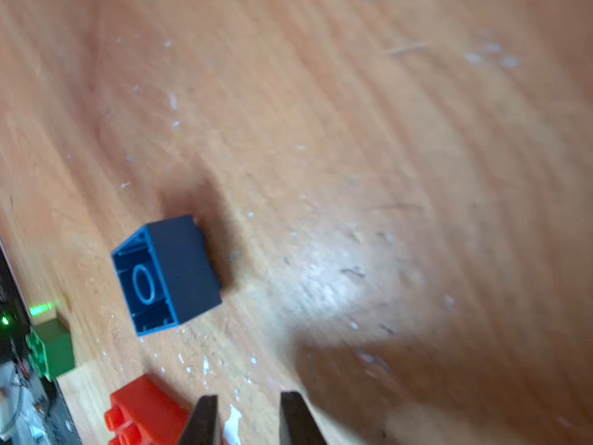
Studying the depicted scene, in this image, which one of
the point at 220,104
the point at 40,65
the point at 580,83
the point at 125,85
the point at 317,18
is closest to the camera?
the point at 580,83

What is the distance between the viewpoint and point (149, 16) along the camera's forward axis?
11.6 centimetres

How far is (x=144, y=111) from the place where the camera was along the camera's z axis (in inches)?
5.03

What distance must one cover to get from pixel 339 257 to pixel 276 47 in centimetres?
5.5

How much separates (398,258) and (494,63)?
4.0 cm

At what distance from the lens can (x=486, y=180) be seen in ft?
0.225

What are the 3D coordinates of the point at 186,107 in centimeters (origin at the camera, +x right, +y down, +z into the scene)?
(-4.1, -3.9, 11.3)

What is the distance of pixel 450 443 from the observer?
0.266 ft

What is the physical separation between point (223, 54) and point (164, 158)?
0.047 m

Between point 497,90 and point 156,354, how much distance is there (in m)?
0.165

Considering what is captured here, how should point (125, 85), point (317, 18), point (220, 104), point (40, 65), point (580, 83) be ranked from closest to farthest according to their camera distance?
point (580, 83)
point (317, 18)
point (220, 104)
point (125, 85)
point (40, 65)

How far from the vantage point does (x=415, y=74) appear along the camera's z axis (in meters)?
0.072

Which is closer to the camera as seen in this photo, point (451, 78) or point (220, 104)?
point (451, 78)

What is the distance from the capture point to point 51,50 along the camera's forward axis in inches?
6.72

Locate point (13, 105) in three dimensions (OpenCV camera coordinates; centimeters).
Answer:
(-22.6, -8.7, 22.8)

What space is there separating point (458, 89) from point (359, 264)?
41 mm

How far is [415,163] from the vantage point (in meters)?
0.075

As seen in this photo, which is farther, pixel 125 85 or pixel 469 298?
pixel 125 85

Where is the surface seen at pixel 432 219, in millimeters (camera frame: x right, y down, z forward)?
(28, -1, 75)

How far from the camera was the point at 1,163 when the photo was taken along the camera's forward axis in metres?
0.276

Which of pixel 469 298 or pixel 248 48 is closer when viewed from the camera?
pixel 469 298

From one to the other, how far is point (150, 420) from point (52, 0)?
0.689 ft

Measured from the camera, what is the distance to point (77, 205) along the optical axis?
18.5cm
